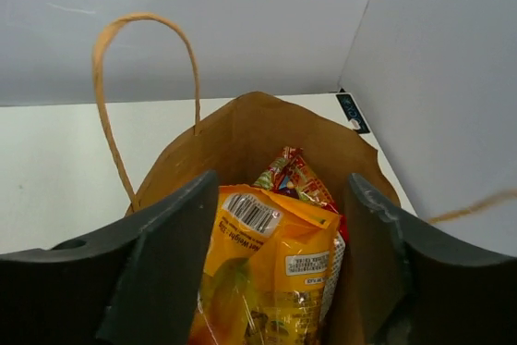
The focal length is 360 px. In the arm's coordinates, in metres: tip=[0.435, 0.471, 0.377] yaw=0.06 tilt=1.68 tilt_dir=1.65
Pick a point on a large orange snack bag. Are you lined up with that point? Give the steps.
Large orange snack bag: at (268, 275)
Where the gripper would land if lowered straight down: (235, 317)
Offset right in the image ≈ 0.016 m
Offset up in the image ≈ 0.021 m
Image right, in the arm's axes = (cos(yaw), sin(yaw)) = (cos(0.06), sin(0.06)) = (0.998, 0.060)
Image up, in the arm's axes = (-sin(yaw), cos(yaw)) = (-0.060, 0.998)
Move = offset right × image right + offset up × image up = 0.016 × (0.998, 0.060) + 0.021 × (-0.060, 0.998) = (0.015, 0.022) m
New position = tip + move = (0.435, 0.471) + (0.015, 0.022) = (0.450, 0.493) m
Length of the move = √(0.015² + 0.022²) = 0.027 m
Lined up (within 0.02 m)? 0.027 ≥ 0.02, so no
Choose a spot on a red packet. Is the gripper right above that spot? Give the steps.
Red packet: at (297, 173)
Where the gripper would land if lowered straight down: (235, 317)
Offset right in the image ≈ 0.036 m
Offset up in the image ≈ 0.111 m
Image right, in the arm's axes = (cos(yaw), sin(yaw)) = (cos(0.06), sin(0.06)) = (0.998, 0.060)
Image up, in the arm's axes = (-sin(yaw), cos(yaw)) = (-0.060, 0.998)
Move = offset right × image right + offset up × image up = 0.036 × (0.998, 0.060) + 0.111 × (-0.060, 0.998) = (0.029, 0.113) m
New position = tip + move = (0.435, 0.471) + (0.029, 0.113) = (0.464, 0.584) m
Length of the move = √(0.029² + 0.113²) = 0.117 m
Lined up (within 0.02 m)? 0.117 ≥ 0.02, so no
